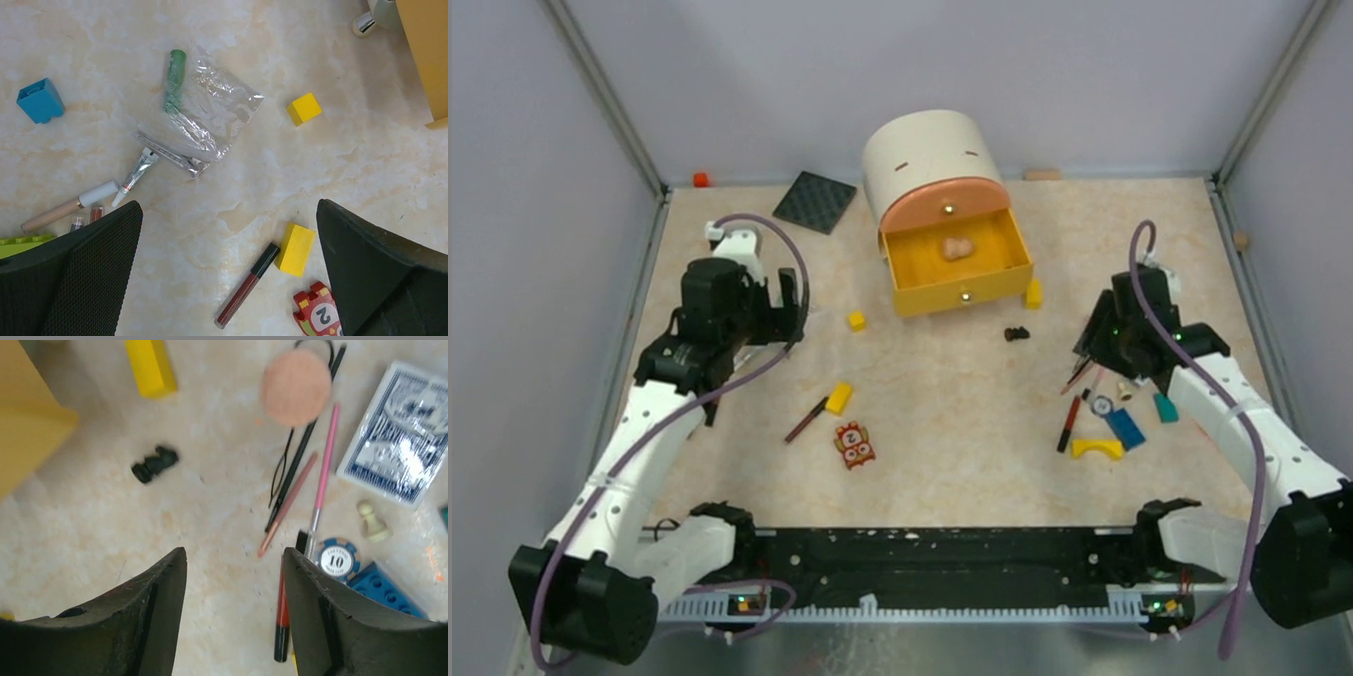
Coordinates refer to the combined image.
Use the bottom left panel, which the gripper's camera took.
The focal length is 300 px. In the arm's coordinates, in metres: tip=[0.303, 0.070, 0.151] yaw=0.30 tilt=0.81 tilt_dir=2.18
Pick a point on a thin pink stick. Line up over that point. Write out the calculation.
Thin pink stick: at (324, 473)
Spot straight below the gripper: (280, 517)
Offset right in the image ≈ 0.036 m
Offset up in the image ≈ 0.039 m
Image right, in the arm's axes = (cos(yaw), sin(yaw)) = (cos(0.30), sin(0.30)) = (0.955, 0.296)
Image up, in the arm's axes = (-sin(yaw), cos(yaw)) = (-0.296, 0.955)
Move = offset right × image right + offset up × image up = 0.036 × (0.955, 0.296) + 0.039 × (-0.296, 0.955) = (0.023, 0.048) m
New position = tip + move = (0.303, 0.070) + (0.023, 0.048) = (0.326, 0.118) m
Distance to move = √(0.023² + 0.048²) = 0.053 m
Lined up before the move (within 0.02 m)? 0.053 ≥ 0.02, so no
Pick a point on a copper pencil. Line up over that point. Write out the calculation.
Copper pencil: at (289, 505)
Spot straight below the gripper: (280, 517)
Offset right in the image ≈ 0.007 m
Offset up in the image ≈ 0.012 m
Image right, in the arm's axes = (cos(yaw), sin(yaw)) = (cos(0.30), sin(0.30)) = (0.955, 0.296)
Image up, in the arm's axes = (-sin(yaw), cos(yaw)) = (-0.296, 0.955)
Move = offset right × image right + offset up × image up = 0.007 × (0.955, 0.296) + 0.012 × (-0.296, 0.955) = (0.003, 0.014) m
New position = tip + move = (0.303, 0.070) + (0.003, 0.014) = (0.306, 0.084) m
Distance to move = √(0.003² + 0.014²) = 0.014 m
Lined up before the move (within 0.02 m)? 0.014 < 0.02, so yes
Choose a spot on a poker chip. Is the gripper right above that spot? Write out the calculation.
Poker chip: at (337, 559)
Spot straight below the gripper: (280, 517)
Offset right in the image ≈ 0.050 m
Offset up in the image ≈ -0.034 m
Image right, in the arm's axes = (cos(yaw), sin(yaw)) = (cos(0.30), sin(0.30)) = (0.955, 0.296)
Image up, in the arm's axes = (-sin(yaw), cos(yaw)) = (-0.296, 0.955)
Move = offset right × image right + offset up × image up = 0.050 × (0.955, 0.296) + (-0.034) × (-0.296, 0.955) = (0.058, -0.018) m
New position = tip + move = (0.303, 0.070) + (0.058, -0.018) = (0.361, 0.052) m
Distance to move = √(0.058² + (-0.018)²) = 0.061 m
Lined up (within 0.02 m)? 0.061 ≥ 0.02, so no
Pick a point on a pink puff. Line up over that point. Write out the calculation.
Pink puff: at (296, 377)
Spot straight below the gripper: (280, 517)
Offset right in the image ≈ 0.012 m
Offset up in the image ≈ 0.117 m
Image right, in the arm's axes = (cos(yaw), sin(yaw)) = (cos(0.30), sin(0.30)) = (0.955, 0.296)
Image up, in the arm's axes = (-sin(yaw), cos(yaw)) = (-0.296, 0.955)
Move = offset right × image right + offset up × image up = 0.012 × (0.955, 0.296) + 0.117 × (-0.296, 0.955) = (-0.023, 0.115) m
New position = tip + move = (0.303, 0.070) + (-0.023, 0.115) = (0.280, 0.185) m
Distance to move = √((-0.023)² + 0.115²) = 0.117 m
Lined up before the move (within 0.02 m)? 0.117 ≥ 0.02, so no
